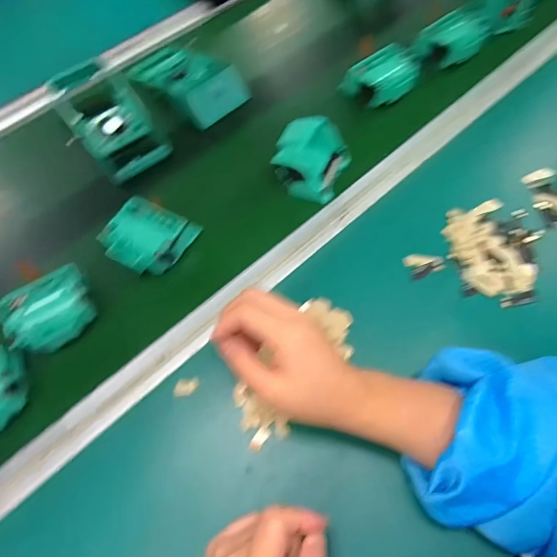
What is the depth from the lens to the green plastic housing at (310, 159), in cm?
49.2
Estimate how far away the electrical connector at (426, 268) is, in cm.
45.2
